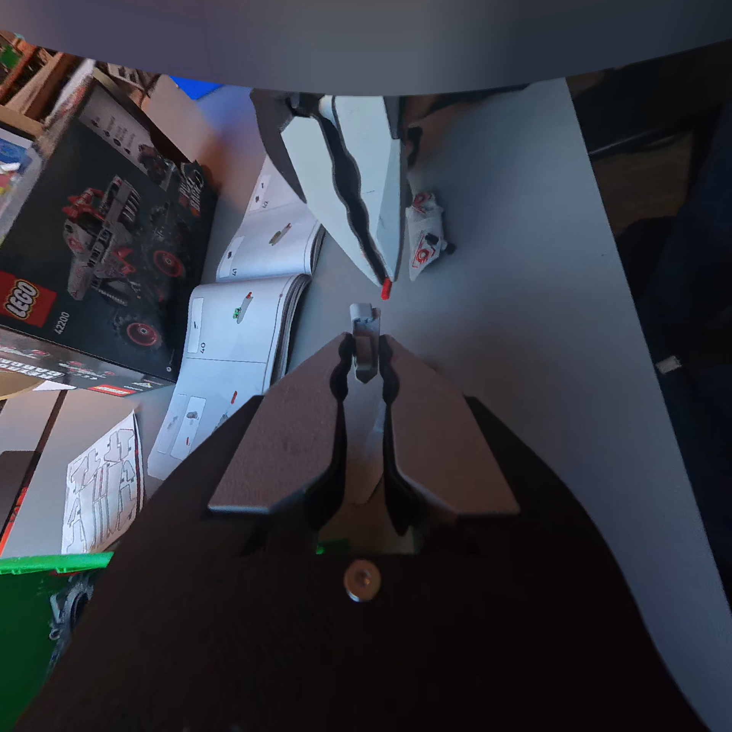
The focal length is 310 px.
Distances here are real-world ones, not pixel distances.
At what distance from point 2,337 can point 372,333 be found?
0.26 metres

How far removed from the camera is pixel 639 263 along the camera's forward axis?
0.964ft

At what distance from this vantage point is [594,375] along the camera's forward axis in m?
0.16

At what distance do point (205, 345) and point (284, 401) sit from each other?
9.22 inches

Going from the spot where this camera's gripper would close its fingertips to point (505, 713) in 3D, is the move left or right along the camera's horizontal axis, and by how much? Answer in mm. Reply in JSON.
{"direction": "right", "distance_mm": 18}

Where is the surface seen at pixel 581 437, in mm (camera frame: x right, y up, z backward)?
(108, -36, -155)

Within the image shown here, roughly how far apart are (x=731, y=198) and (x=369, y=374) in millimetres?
225

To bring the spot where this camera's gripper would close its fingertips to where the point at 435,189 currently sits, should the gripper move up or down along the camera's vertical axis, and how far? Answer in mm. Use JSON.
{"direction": "up", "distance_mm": 130}

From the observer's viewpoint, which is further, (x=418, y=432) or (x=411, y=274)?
(x=411, y=274)

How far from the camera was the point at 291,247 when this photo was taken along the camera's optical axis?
0.935 feet

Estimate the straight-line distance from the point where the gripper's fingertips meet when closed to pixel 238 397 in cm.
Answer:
15.0

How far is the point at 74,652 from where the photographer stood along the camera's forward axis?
0.149 ft

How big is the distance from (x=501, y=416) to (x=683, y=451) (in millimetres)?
123

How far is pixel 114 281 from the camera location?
0.27m

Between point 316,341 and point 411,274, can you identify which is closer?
point 411,274

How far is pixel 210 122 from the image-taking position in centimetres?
50.4

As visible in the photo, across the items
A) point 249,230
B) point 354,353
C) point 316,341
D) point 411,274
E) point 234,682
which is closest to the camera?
point 234,682

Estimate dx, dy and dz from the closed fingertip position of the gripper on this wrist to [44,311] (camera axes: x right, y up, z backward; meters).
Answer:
(-0.230, 0.024, -0.068)

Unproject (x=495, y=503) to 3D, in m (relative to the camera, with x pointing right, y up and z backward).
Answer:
(0.028, -0.029, -0.065)

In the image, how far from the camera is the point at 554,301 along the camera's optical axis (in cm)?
18.3

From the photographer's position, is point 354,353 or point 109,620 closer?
point 109,620

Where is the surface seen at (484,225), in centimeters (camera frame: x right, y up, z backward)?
(8.5, 10.1, -22.1)

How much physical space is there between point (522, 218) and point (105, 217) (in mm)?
344

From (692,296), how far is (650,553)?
0.522ft

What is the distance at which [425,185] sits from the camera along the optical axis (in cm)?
25.8

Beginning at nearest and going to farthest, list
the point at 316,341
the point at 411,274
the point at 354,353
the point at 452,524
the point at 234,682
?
the point at 234,682
the point at 452,524
the point at 354,353
the point at 411,274
the point at 316,341

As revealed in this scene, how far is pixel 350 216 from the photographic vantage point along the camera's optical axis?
0.16 m
